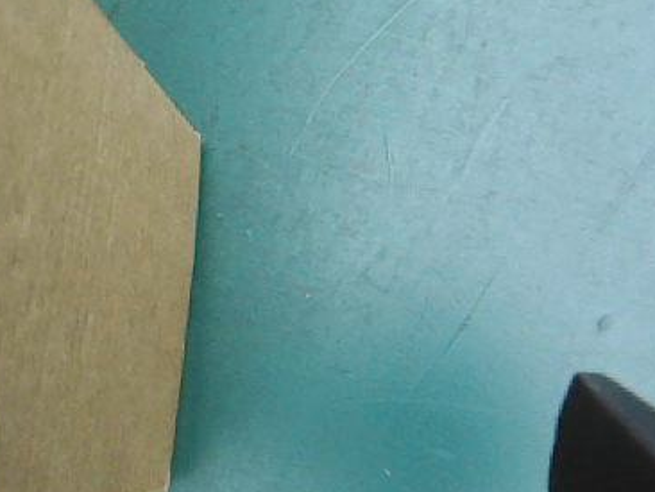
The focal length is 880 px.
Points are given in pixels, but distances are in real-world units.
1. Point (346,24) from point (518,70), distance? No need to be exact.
Looks like 2 in.
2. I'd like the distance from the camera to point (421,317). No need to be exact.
Maybe 10 in.
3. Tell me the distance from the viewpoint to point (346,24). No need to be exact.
Point (346,24) sits about 11 in away.
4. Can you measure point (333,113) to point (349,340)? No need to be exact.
3 in or so.
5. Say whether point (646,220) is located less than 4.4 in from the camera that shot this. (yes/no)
no
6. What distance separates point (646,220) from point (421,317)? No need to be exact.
I'd say 3 in.
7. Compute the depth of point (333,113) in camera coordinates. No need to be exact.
Point (333,113) sits about 10 in away.
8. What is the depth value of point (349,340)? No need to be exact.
The camera is 10 in from point (349,340).
